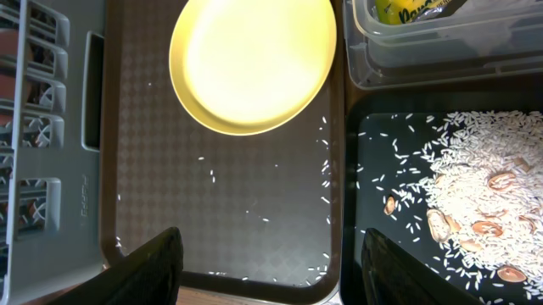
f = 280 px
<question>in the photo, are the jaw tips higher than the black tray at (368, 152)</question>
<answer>No</answer>
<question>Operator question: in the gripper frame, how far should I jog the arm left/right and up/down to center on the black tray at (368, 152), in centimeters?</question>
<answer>9.2 cm to the right and 3.7 cm down</answer>
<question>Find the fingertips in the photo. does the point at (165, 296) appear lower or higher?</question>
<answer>Lower</answer>
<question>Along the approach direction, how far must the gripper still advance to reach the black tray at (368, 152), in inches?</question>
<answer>About 6.4 in</answer>
